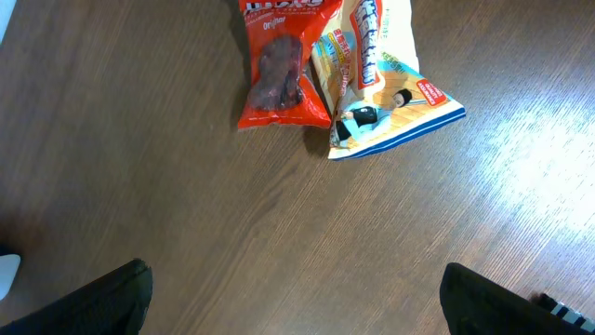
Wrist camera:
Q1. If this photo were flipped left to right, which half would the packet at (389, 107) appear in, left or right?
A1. left

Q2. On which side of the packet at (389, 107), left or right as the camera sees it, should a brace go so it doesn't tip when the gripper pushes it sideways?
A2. right

